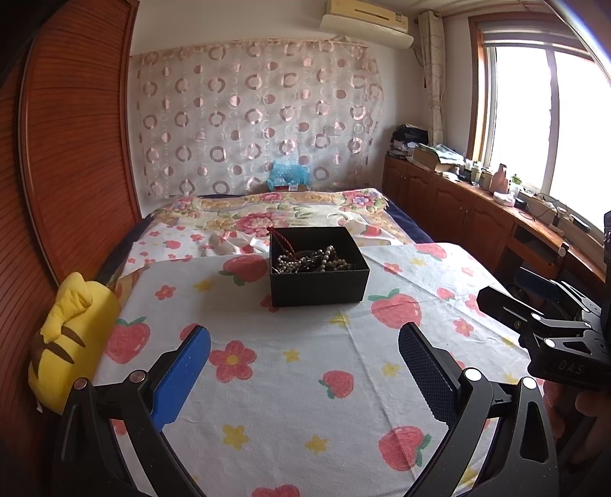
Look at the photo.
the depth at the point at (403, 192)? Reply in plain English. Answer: About 1.98 m from the camera.
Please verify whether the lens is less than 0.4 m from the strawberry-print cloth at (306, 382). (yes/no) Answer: yes
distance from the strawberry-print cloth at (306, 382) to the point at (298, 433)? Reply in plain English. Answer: ~0.06 m
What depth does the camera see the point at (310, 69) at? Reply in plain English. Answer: 1.57 m.
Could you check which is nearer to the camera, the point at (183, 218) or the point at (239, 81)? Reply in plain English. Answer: Looks like the point at (183, 218).
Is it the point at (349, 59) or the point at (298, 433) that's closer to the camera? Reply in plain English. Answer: The point at (298, 433) is the nearer one.
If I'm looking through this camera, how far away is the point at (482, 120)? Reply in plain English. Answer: Somewhere near 1.31 m.
